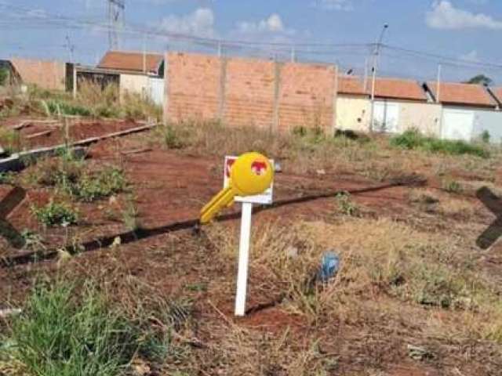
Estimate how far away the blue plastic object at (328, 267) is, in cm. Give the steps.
Edge pixels: (332, 251), (325, 282)
Real span ≈ 23.2 cm
Span in pixels = √((332 − 325)² + (282 − 251)²) = 32 px
Focal length ≈ 720 px
Depth = focal length × real span / span in pixels = 720 × 23.2 / 32 = 522.0 cm
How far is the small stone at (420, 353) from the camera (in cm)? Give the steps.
Edge pixels: (407, 351), (433, 356)
Real span ≈ 15.0 cm
Span in pixels = √((433 − 407)² + (356 − 351)²) = 26 px
Depth = focal length × real span / span in pixels = 720 × 15.0 / 26 = 415.4 cm
